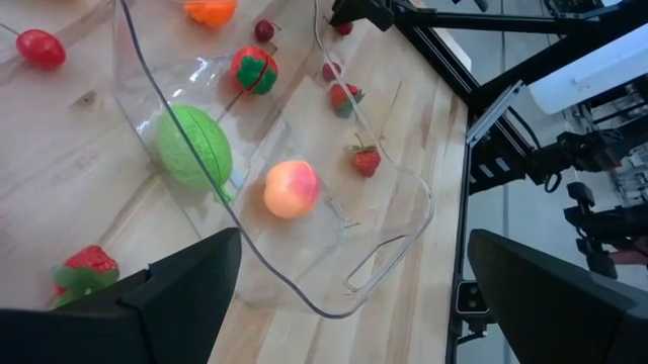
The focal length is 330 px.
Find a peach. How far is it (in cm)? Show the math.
Pixel: (291, 192)
Edge pixels: (291, 161), (291, 217)
Span in the image = 217 - 161 = 56 px
Physical span ≈ 5.1 cm
Depth = focal length · physical span / span in the image = 330 · 5.1 / 56 = 30.1 cm
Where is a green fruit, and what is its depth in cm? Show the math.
Pixel: (204, 131)
Edge pixels: (158, 151), (230, 153)
Span in the image = √((230 - 158)² + (153 - 151)²) = 72 px
Physical span ≈ 5.2 cm
Depth = focal length · physical span / span in the image = 330 · 5.2 / 72 = 23.8 cm
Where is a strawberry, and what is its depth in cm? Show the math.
Pixel: (366, 153)
Edge pixels: (354, 152), (378, 165)
Span in the image = √((378 - 354)² + (165 - 152)²) = 27 px
Physical span ≈ 3.3 cm
Depth = focal length · physical span / span in the image = 330 · 3.3 / 27 = 40.3 cm
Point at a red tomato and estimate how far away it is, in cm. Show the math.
Pixel: (38, 46)
Edge pixels: (33, 64), (48, 34)
Span in the image = √((48 - 33)² + (64 - 34)²) = 34 px
Physical span ≈ 2.3 cm
Depth = focal length · physical span / span in the image = 330 · 2.3 / 34 = 22.3 cm
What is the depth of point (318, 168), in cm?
37.0
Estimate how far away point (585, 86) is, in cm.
353.1
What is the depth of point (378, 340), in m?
0.343
